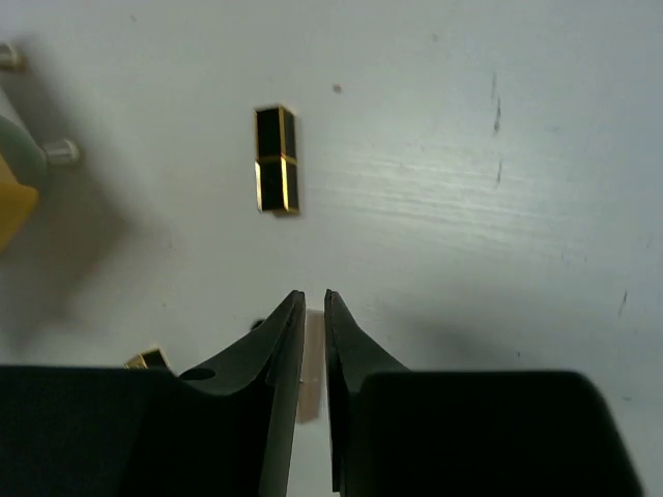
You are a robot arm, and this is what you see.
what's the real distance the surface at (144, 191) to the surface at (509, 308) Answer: 30.5 centimeters
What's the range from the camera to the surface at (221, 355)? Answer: 8.6 centimeters
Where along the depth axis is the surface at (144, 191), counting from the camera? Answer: 35.1 centimeters
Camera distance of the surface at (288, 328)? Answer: 10.6 centimeters
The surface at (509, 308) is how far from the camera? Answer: 25.4 centimeters
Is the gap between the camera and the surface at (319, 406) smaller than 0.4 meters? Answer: Yes
